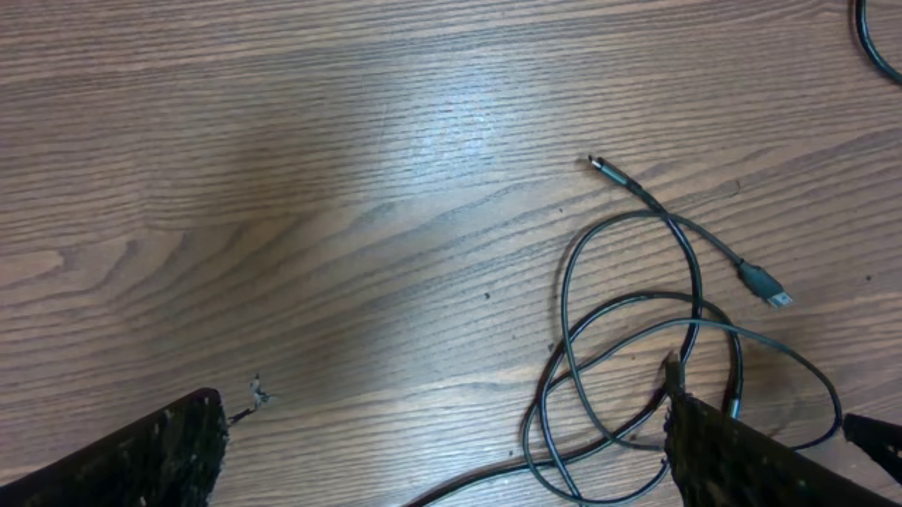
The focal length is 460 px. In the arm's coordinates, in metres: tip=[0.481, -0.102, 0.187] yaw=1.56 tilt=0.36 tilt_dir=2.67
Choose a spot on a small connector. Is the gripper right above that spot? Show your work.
Small connector: at (763, 283)
Where the gripper would land: (400, 265)
Error right in the image ≈ 0.248 m
Error up in the image ≈ -0.016 m
Image right, in the arm's axes = (cos(yaw), sin(yaw)) = (cos(1.56), sin(1.56)) = (0.011, 1.000)
Image up, in the arm's axes = (-sin(yaw), cos(yaw)) = (-1.000, 0.011)
Move = error right * image right + error up * image up = 0.248 * (0.011, 1.000) + (-0.016) * (-1.000, 0.011) = (0.019, 0.248) m
Goal = tip + move = (0.481, -0.102) + (0.019, 0.248) = (0.500, 0.146) m
Distance to move = sqrt(0.019^2 + 0.248^2) = 0.249 m
Lined up (within 0.02 m)? 0.249 >= 0.02, so no
